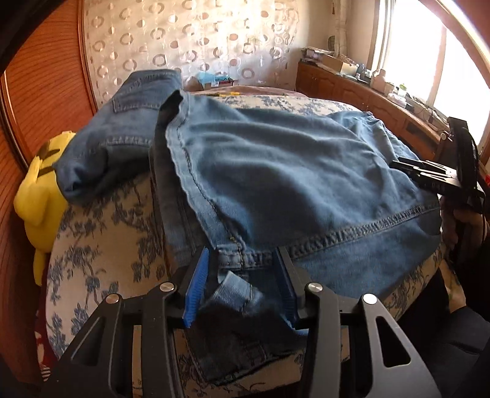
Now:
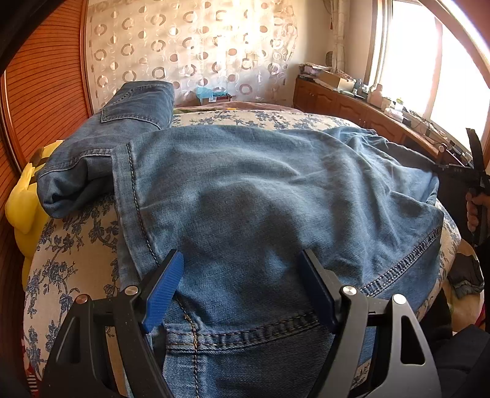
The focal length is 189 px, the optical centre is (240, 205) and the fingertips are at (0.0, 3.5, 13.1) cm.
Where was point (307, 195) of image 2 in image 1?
[317, 175]
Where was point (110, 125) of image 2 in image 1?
[124, 114]
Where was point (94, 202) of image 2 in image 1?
[113, 188]
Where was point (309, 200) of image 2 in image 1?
[317, 181]
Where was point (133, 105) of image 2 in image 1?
[146, 94]
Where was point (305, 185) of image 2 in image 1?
[315, 166]
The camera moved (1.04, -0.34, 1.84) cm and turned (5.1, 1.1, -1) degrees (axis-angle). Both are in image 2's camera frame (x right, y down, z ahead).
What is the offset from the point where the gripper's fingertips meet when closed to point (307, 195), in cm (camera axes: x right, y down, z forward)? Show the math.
In image 1: (317, 175)
Lens distortion: small
Corrected for the turn = (317, 175) rotated by (-5.1, -1.1, 1) degrees = (312, 193)
Shift in x = 312 - 307 = 5 px, too small to triangulate
Estimated depth ≈ 14.8 cm
Right of the camera ≈ 5.4 cm
Down from the camera ≈ -0.8 cm
From the fingertips = (right, down, depth) - fingertips = (5.4, -0.8, 14.8) - (0.0, 3.5, 13.1) = (5.4, -4.3, 1.7) cm
If I closed now, would that point be between the fingertips? no
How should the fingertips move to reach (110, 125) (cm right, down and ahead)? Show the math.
In image 1: (124, 114)
Lens distortion: too large to triangulate
Estimated depth ≈ 17.1 cm
Right of the camera ≈ -15.6 cm
Down from the camera ≈ -9.5 cm
From the fingertips = (right, down, depth) - fingertips = (-15.6, -9.5, 17.1) - (0.0, 3.5, 13.1) = (-15.6, -13.0, 4.0) cm
If I closed now, would that point be between the fingertips? no
